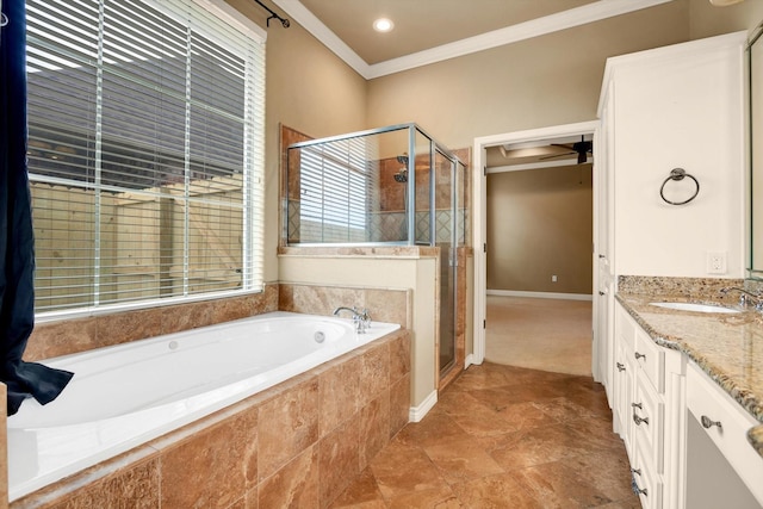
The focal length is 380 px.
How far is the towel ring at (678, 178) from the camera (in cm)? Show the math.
Edges: (659, 187), (700, 187)
Actual span ≈ 20.7 cm
Span in the image = 700 - 659 = 41 px
Depth = focal length · actual span / span in the image = 380 · 20.7 / 41 = 191.9 cm
